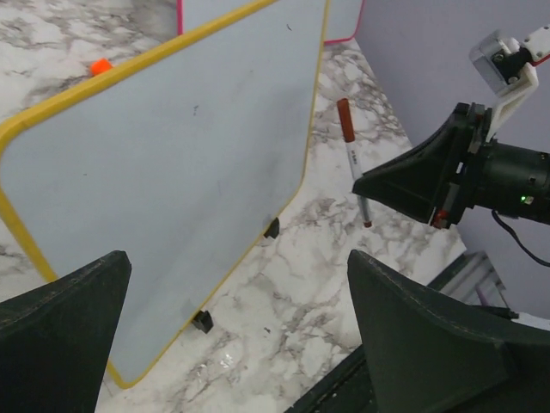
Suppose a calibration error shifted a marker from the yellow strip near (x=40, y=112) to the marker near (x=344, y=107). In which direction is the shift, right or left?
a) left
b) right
b)
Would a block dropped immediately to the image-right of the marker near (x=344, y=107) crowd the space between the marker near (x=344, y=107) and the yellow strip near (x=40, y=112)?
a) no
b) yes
a)
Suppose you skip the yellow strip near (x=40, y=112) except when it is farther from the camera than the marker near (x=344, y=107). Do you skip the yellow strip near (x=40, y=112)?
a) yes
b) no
a)
